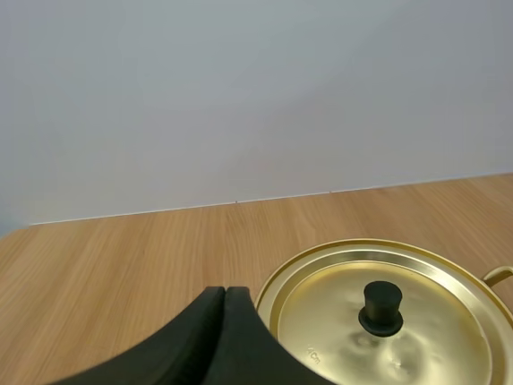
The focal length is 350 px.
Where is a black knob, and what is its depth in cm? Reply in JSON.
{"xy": [380, 317], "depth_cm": 21.6}
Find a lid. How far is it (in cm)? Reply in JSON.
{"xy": [425, 351], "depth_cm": 21.0}
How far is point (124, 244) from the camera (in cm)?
44.0
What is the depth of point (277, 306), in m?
0.253
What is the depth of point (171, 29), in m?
0.372
